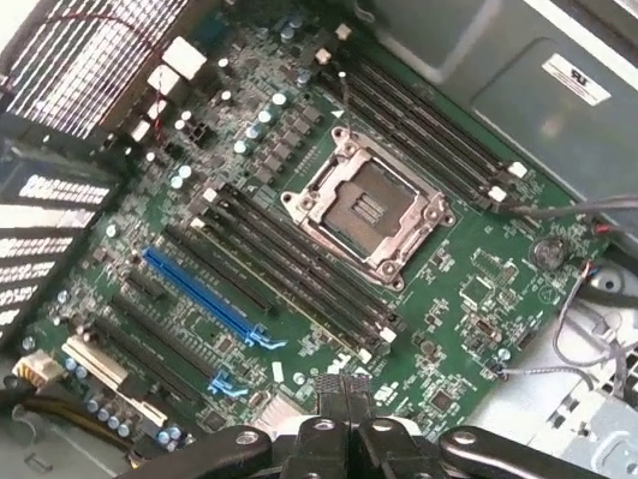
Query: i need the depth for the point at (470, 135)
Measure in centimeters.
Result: Roughly 31.5 cm
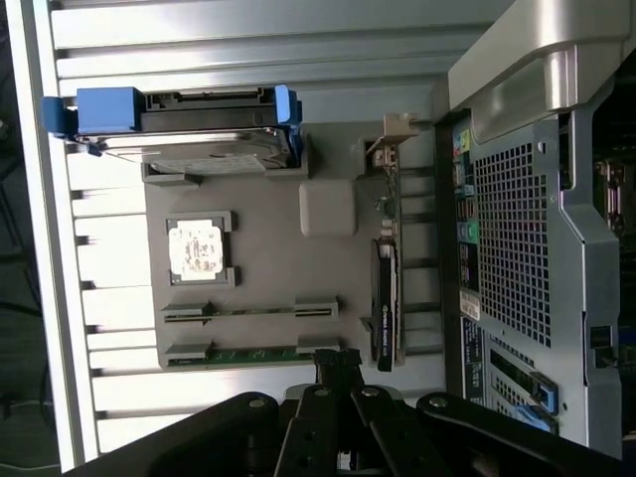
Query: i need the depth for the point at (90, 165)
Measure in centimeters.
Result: Roughly 33.9 cm
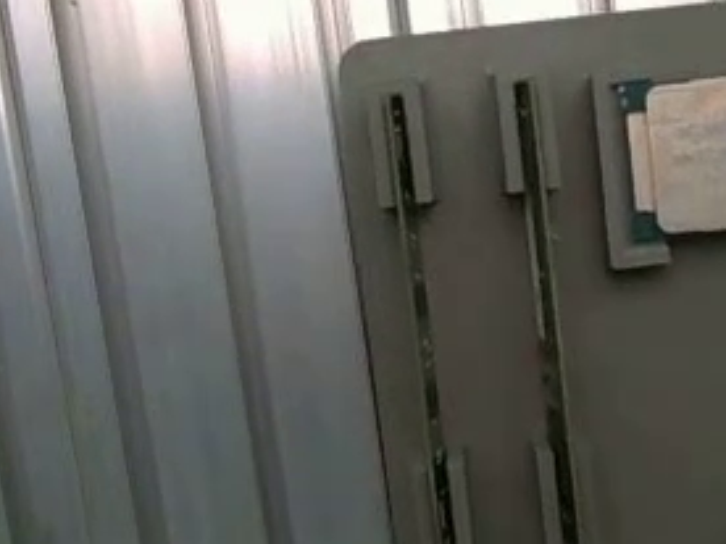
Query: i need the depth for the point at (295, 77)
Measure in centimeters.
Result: Roughly 32.3 cm
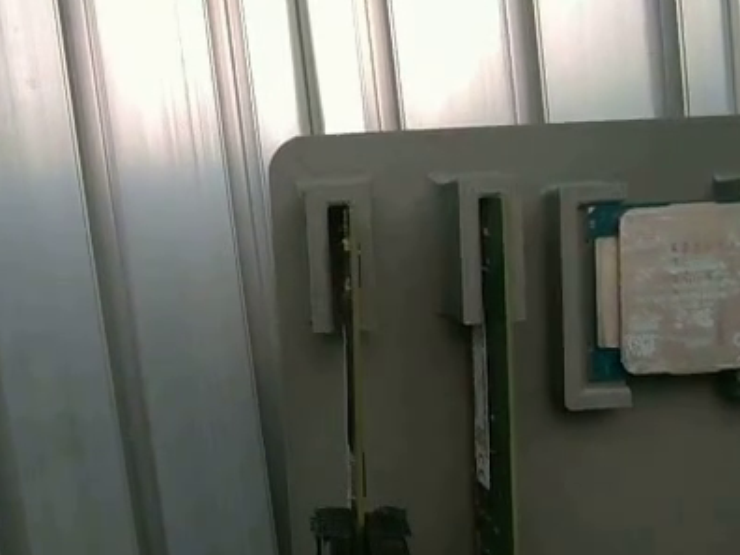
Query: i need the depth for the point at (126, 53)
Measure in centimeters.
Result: Roughly 19.7 cm
